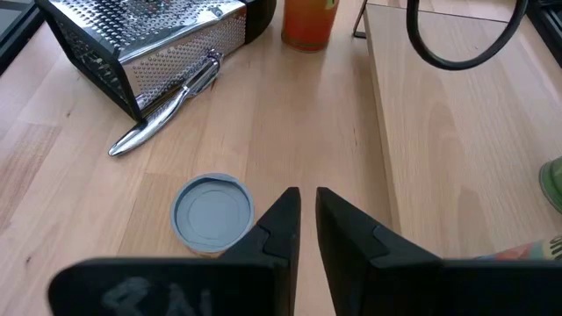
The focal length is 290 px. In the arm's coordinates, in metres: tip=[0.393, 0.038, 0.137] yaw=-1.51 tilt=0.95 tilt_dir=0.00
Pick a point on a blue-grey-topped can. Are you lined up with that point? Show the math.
Blue-grey-topped can: at (211, 213)
Going straight down, the gripper lands at: (277, 283)
Gap right in the image ~ -0.056 m
Gap up in the image ~ 0.046 m
Image right, in the arm's axes = (cos(yaw), sin(yaw)) = (cos(-1.51), sin(-1.51)) = (0.061, -0.998)
Image up, in the arm's axes = (-sin(yaw), cos(yaw)) = (0.998, 0.061)
Move = gap right * image right + gap up * image up = -0.056 * (0.061, -0.998) + 0.046 * (0.998, 0.061) = (0.042, 0.059) m
New position = tip + move = (0.393, 0.038) + (0.042, 0.059) = (0.435, 0.097) m
Distance to move = sqrt(0.042**2 + 0.059**2) = 0.072 m
Lined up (within 0.02 m)? 0.072 >= 0.02, so no
